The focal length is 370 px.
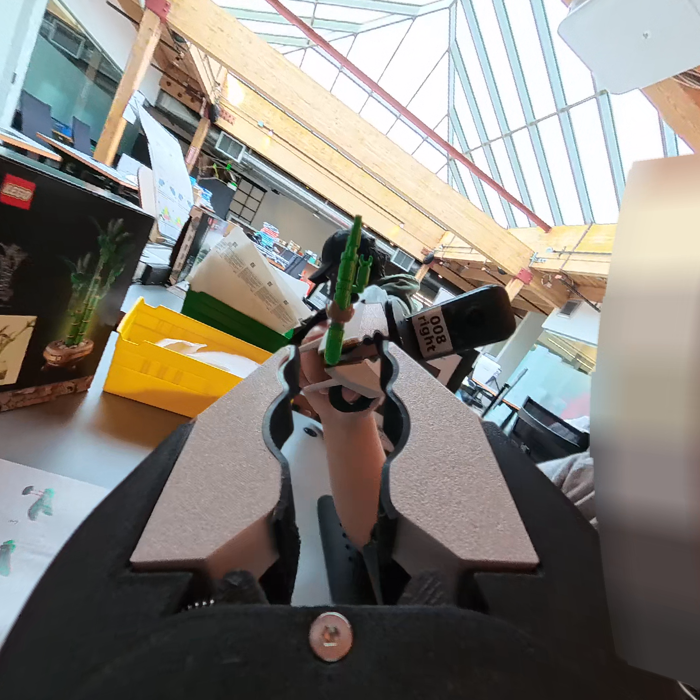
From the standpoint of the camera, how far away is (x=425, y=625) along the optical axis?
0.158 ft

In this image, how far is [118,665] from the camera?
43mm

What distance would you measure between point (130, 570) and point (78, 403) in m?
0.533

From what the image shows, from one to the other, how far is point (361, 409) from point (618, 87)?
8.872 ft

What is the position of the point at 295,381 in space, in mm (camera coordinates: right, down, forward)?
(-19, 12, 129)

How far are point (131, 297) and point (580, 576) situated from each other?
1055 millimetres

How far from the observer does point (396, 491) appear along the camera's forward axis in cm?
7.3

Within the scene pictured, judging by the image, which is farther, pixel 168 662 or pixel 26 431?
pixel 26 431

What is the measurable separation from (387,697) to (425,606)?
0.042 ft

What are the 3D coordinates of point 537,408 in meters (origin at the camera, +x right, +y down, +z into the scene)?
(0.944, 0.307, 1.862)

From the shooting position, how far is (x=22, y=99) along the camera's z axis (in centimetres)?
346.6

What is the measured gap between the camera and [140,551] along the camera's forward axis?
0.061 m

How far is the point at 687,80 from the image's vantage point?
7.342ft

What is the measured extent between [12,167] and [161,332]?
423 millimetres

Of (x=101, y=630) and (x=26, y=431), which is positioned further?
(x=26, y=431)

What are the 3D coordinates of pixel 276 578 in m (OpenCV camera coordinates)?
(-0.077, 0.238, 0.360)

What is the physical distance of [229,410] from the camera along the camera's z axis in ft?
0.317

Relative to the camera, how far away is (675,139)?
5.037 meters

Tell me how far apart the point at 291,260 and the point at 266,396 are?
4.747 m

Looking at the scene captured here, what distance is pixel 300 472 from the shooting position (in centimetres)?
61.8
